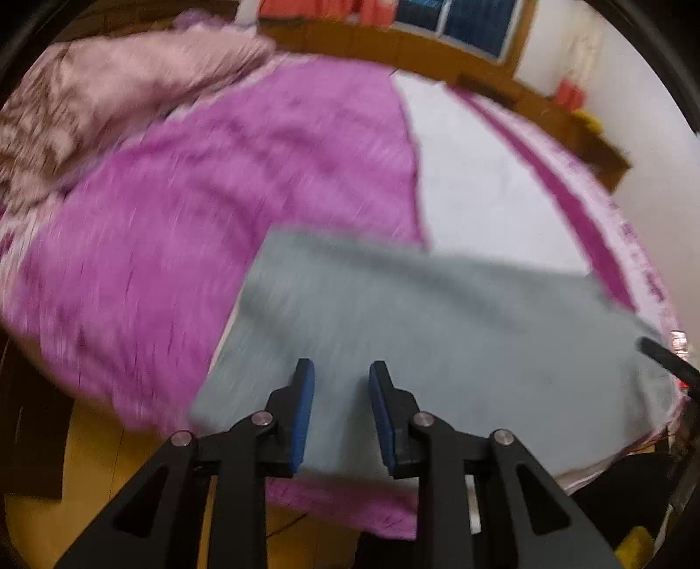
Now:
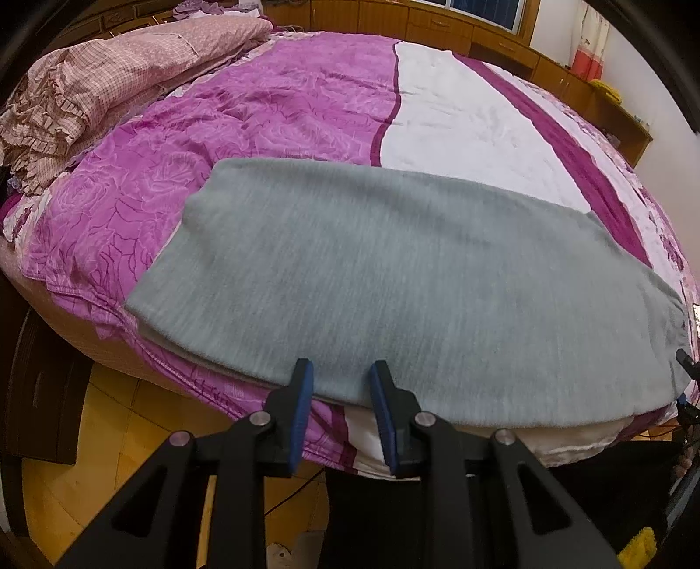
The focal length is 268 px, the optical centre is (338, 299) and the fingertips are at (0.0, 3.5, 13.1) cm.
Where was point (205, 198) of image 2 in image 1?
[265, 282]
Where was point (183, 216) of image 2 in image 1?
[244, 300]
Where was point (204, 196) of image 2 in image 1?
[263, 279]
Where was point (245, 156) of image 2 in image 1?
[287, 219]
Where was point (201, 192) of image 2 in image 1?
[257, 272]
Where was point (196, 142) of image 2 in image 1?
[221, 189]
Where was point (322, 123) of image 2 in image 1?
[356, 181]
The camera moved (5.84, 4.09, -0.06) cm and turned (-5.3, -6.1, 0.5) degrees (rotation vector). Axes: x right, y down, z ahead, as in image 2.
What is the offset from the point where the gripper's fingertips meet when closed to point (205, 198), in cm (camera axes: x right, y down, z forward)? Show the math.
In image 1: (265, 282)
Lens distortion: too large to triangulate
Depth by eye ≈ 14.9 cm
Right of the camera ≈ -8.5 cm
Down from the camera ≈ -6.5 cm
Offset = (right, down, depth) - fingertips = (-8.5, -6.5, 14.9) - (0.0, 3.5, 13.1) = (-8.5, -10.0, 1.8) cm
Would the fingertips close on that exact spot? no
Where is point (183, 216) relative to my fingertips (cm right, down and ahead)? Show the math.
In image 1: (244, 300)
Lens distortion: too large to triangulate
Depth by eye ≈ 14.2 cm
Right of the camera ≈ -9.6 cm
Down from the camera ≈ -5.1 cm
Offset = (right, down, depth) - fingertips = (-9.6, -5.1, 14.2) - (0.0, 3.5, 13.1) = (-9.6, -8.6, 1.1) cm
Would the fingertips close on that exact spot? no
